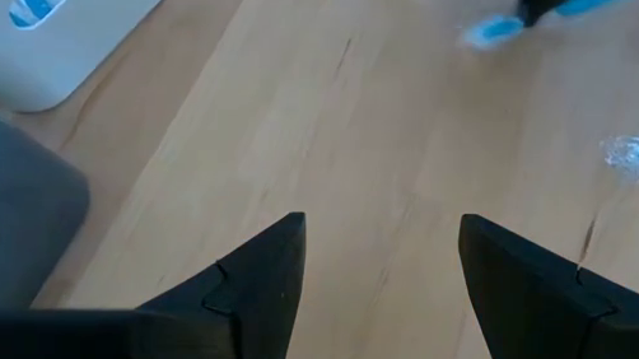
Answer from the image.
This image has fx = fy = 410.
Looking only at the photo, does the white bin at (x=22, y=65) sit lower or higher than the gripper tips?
Higher

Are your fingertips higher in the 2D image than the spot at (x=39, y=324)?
Yes

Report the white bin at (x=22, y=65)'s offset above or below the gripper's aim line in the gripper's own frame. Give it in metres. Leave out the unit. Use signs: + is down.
-0.031

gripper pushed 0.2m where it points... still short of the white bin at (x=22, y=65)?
No

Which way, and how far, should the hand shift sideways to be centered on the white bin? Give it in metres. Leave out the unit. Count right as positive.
-0.166

